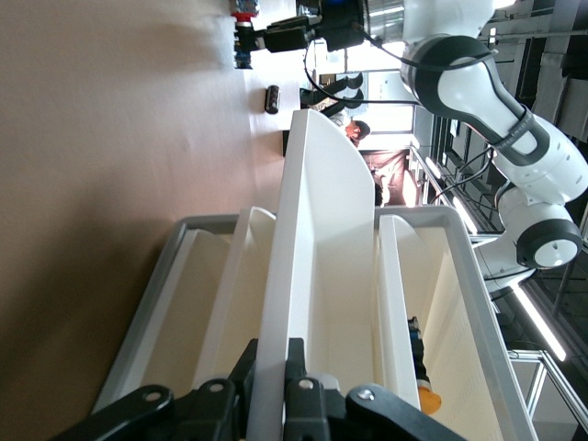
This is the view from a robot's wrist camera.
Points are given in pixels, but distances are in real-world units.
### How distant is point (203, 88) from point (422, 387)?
It comes to 41.0 centimetres.

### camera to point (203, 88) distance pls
Point (203, 88) sits about 45.1 centimetres away.

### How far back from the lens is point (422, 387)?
About 28.5 centimetres from the camera.

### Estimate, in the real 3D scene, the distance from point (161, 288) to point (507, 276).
66.6 centimetres

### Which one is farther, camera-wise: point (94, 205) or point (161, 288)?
That would be point (161, 288).

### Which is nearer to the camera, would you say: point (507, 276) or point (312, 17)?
The nearer one is point (312, 17).

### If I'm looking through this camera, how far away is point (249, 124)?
Somewhere near 66.0 centimetres.

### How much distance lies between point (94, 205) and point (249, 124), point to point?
44.3 centimetres or so.

